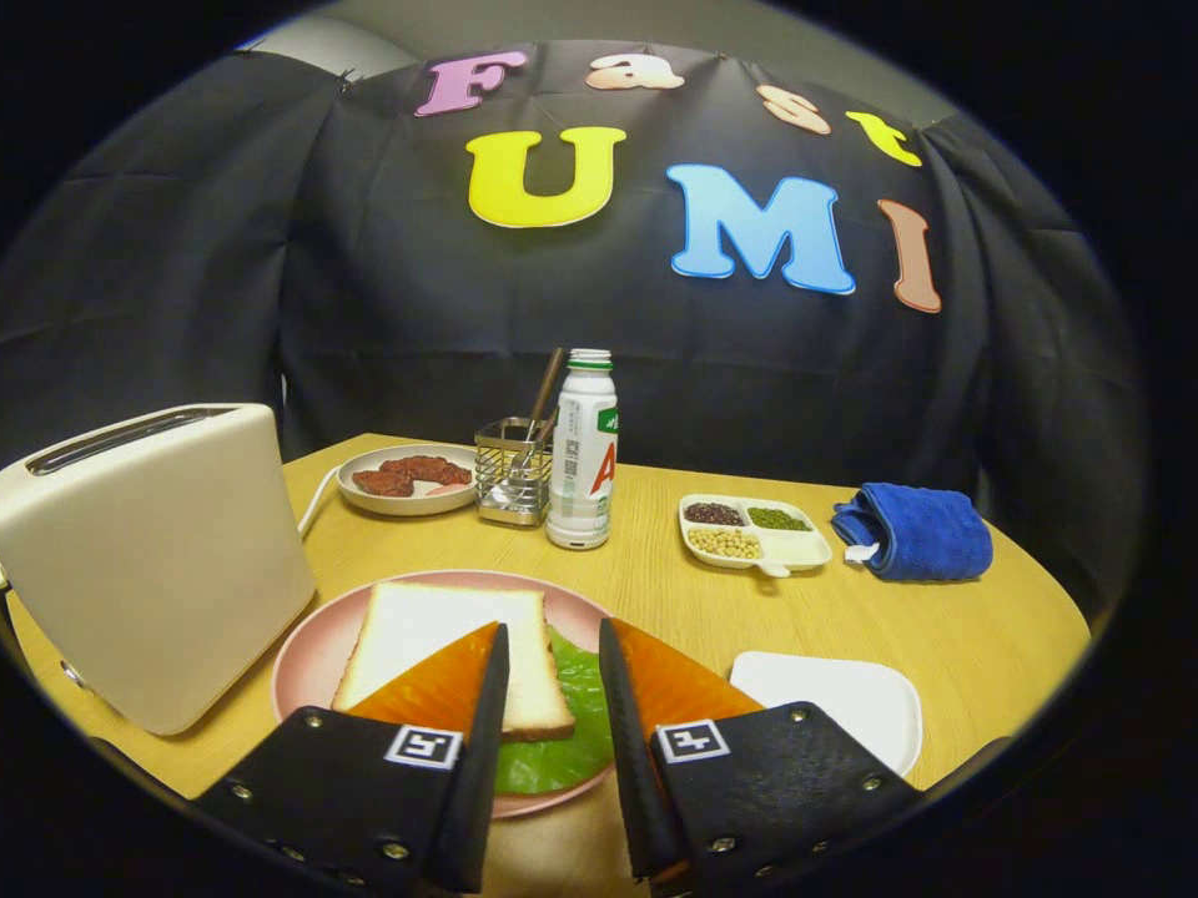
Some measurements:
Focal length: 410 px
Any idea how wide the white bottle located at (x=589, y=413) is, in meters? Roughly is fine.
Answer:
roughly 0.05 m
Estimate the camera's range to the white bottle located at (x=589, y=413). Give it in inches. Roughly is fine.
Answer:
roughly 13 in
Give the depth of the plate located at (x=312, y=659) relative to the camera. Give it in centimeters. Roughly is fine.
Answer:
roughly 17 cm
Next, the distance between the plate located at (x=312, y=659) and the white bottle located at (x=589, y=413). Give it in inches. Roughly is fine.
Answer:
roughly 11 in
